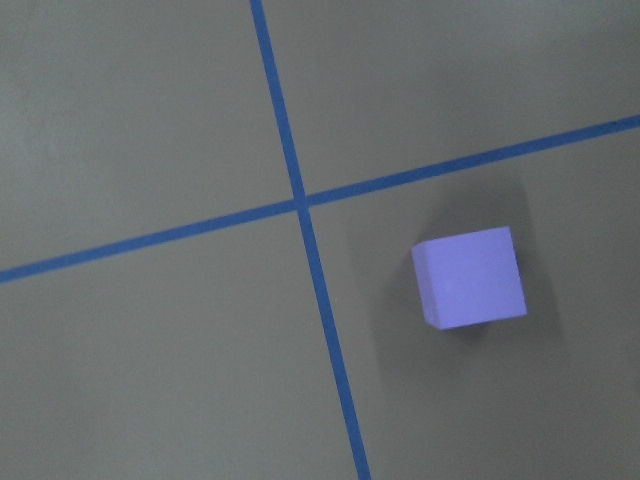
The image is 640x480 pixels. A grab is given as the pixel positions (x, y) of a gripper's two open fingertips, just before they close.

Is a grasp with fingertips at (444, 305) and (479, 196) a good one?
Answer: No

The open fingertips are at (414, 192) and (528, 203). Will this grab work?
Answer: No

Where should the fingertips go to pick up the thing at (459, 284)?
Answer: [[429, 228], [507, 321]]

